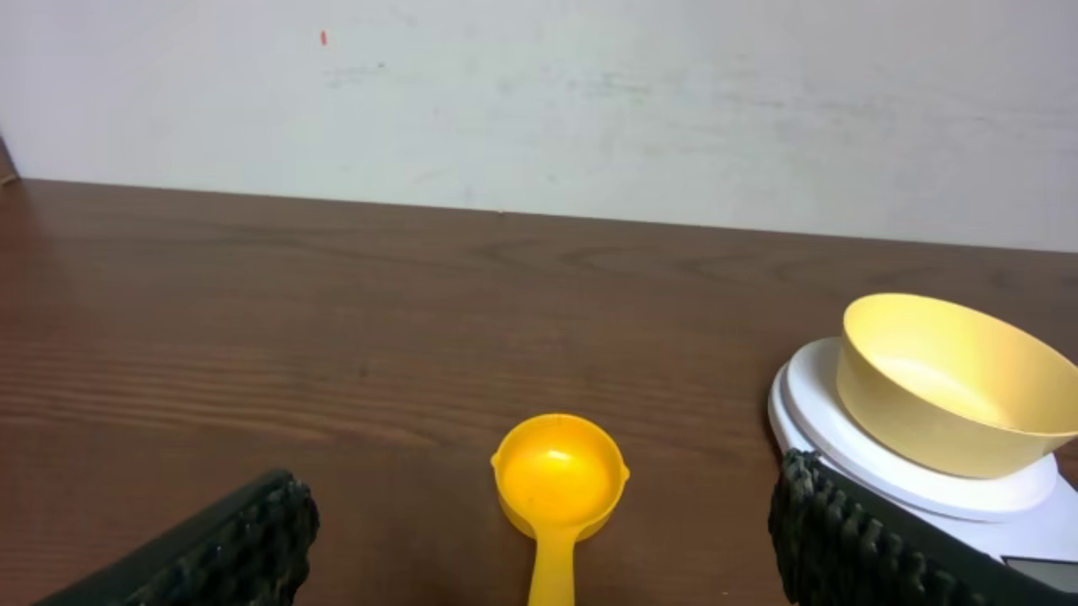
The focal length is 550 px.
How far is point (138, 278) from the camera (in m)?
0.436
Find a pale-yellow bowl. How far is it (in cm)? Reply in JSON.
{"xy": [955, 388], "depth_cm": 32.9}
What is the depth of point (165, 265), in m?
0.457
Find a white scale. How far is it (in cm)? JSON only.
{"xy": [1008, 514], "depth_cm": 26.6}
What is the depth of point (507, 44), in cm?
52.0
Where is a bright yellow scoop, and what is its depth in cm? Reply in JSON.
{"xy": [560, 465], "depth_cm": 29.2}
